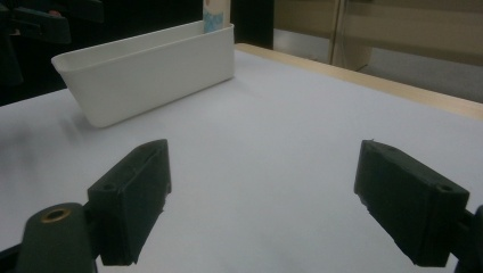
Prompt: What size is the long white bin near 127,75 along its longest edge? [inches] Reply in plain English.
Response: In real life, the long white bin near 127,75 is about 10.1 in long.

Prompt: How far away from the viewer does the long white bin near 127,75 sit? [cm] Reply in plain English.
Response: In camera coordinates, the long white bin near 127,75 has a depth of 34.9 cm.

